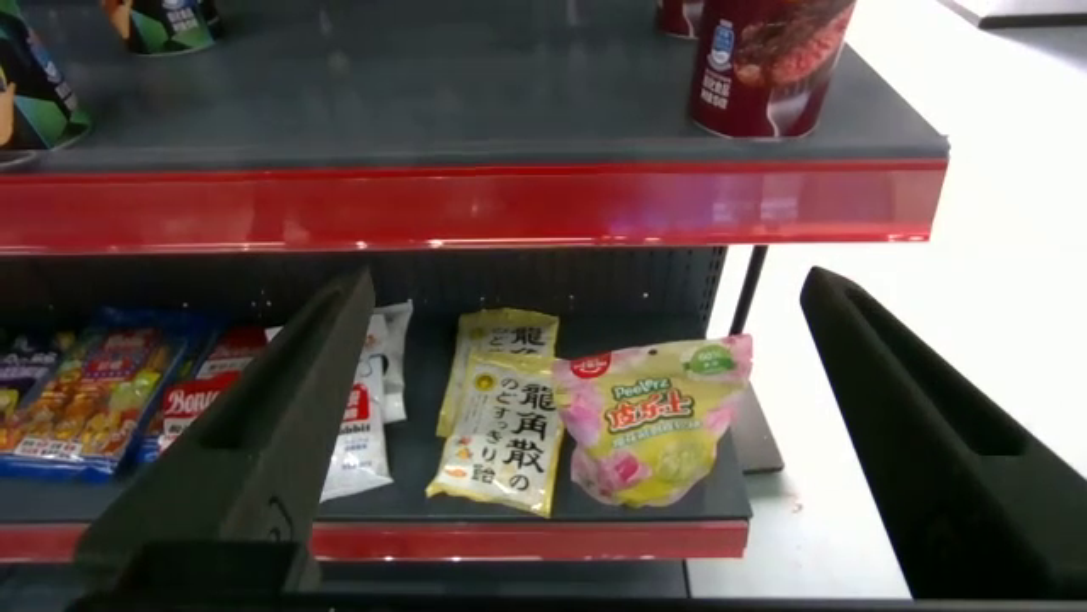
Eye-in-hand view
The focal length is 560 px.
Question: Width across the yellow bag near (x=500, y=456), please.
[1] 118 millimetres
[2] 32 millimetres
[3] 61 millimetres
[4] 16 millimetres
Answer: [1] 118 millimetres

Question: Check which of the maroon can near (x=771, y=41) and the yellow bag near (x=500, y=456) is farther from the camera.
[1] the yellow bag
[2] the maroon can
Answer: [1] the yellow bag

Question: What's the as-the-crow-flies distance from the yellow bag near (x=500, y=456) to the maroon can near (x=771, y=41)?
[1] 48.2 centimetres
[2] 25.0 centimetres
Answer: [1] 48.2 centimetres

